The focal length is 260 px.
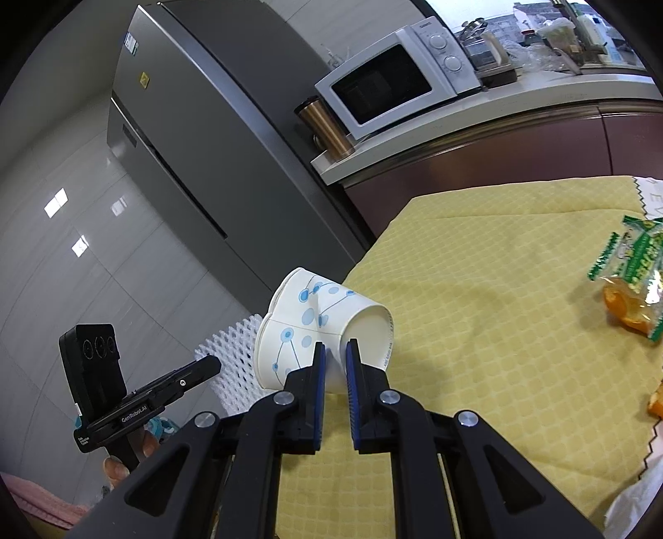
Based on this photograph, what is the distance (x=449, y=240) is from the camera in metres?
0.262

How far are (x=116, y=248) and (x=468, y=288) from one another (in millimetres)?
1461

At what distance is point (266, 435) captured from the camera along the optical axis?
2.37 inches

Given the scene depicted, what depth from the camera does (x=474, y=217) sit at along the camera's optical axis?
0.851 ft

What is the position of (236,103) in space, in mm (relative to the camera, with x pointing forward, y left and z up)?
(497, 250, 477)

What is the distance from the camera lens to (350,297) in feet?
0.462

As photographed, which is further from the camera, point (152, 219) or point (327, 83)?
point (152, 219)

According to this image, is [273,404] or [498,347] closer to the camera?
[273,404]

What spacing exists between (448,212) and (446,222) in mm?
21

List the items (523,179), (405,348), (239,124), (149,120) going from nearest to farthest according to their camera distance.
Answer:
1. (405,348)
2. (523,179)
3. (239,124)
4. (149,120)

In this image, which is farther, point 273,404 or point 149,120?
point 149,120

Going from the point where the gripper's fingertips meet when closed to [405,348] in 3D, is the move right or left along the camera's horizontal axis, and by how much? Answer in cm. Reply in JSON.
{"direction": "right", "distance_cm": 5.9}

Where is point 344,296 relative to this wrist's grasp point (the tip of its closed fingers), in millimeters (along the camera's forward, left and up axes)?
(13, -5, 31)

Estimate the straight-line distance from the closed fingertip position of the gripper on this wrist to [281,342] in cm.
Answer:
3.9

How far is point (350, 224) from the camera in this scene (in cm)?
75.5

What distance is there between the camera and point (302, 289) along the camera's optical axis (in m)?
0.164

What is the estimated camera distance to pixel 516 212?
218 mm

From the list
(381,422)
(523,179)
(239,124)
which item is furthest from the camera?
(239,124)

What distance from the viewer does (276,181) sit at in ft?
2.079

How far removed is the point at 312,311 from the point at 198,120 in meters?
0.746

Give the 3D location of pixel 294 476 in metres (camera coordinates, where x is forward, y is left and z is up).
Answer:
(0.165, 0.032, -0.156)

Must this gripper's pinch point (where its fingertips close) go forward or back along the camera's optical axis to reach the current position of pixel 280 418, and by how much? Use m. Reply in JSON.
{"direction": "back", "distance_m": 0.058}

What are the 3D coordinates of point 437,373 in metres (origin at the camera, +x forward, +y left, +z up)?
(0.167, -0.076, -0.063)

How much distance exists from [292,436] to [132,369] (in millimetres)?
1402

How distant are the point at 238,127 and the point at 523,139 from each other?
67.2 cm

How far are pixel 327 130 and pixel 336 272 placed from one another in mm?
439

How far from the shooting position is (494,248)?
209mm
